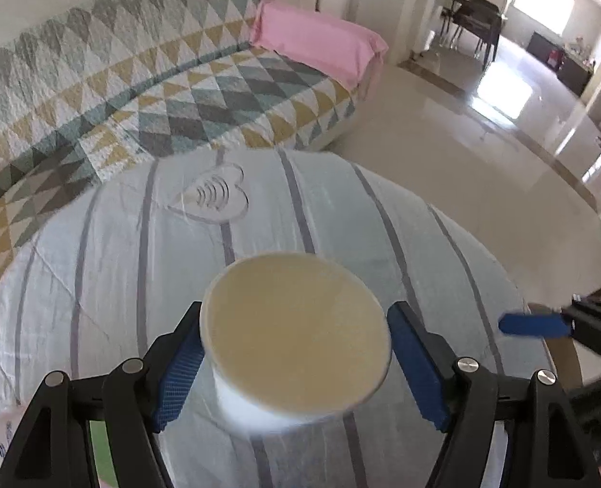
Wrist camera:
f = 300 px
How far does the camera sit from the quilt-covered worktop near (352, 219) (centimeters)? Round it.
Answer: Around 25 cm.
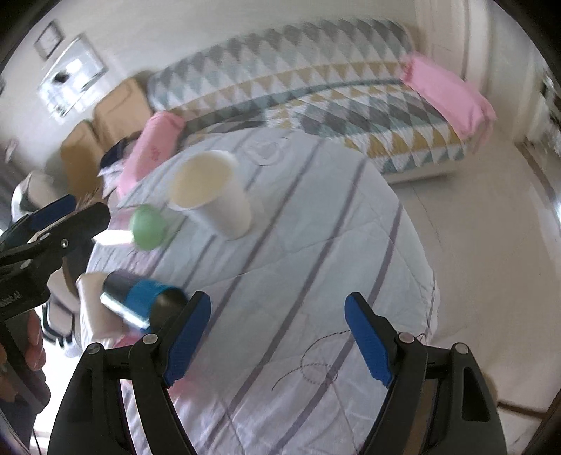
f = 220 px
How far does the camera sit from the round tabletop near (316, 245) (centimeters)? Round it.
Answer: Around 22 cm.
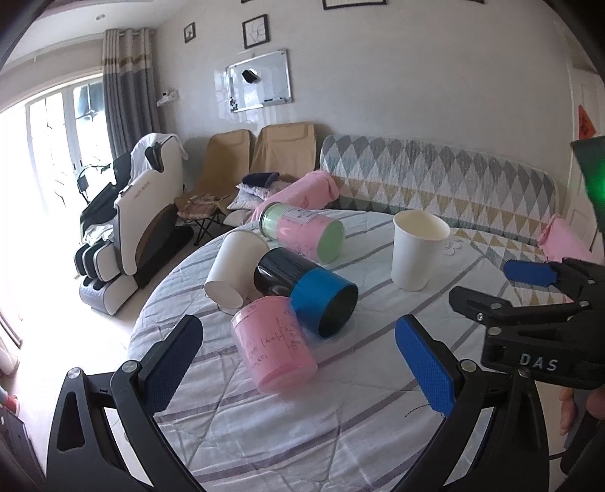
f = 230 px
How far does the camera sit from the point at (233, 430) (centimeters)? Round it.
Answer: Around 15 cm.
